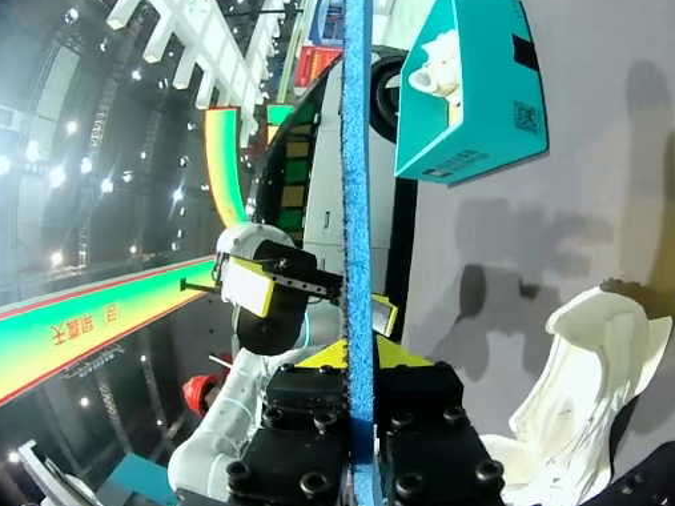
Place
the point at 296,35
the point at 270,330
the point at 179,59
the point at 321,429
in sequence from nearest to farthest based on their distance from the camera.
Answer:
1. the point at 321,429
2. the point at 270,330
3. the point at 179,59
4. the point at 296,35

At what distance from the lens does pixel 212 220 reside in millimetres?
7183

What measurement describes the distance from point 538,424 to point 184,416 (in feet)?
30.274

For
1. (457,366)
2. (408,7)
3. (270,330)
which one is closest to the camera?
(270,330)

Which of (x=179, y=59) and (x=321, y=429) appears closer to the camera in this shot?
(x=321, y=429)

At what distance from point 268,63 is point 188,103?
2.516m

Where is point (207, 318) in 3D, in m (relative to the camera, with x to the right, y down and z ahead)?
(-3.497, 1.775, 6.840)

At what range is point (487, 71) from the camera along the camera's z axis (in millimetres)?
267

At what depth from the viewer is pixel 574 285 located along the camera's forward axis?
9.34 inches

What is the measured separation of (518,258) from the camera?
357mm

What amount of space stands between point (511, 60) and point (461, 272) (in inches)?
16.58

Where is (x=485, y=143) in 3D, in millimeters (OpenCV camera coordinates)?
(196, -147, 320)

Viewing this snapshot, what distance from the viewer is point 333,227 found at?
2551 mm

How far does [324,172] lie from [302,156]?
0.316 metres

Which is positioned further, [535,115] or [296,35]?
[296,35]

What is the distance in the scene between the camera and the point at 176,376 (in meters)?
6.449

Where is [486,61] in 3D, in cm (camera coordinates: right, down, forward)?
(18.8, -24.7, 26.5)

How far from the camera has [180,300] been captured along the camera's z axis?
251.40 inches

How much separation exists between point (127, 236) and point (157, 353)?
9.831ft

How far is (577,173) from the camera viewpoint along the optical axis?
0.231m

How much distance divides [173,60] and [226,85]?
76.93 inches

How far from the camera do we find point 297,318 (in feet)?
0.900
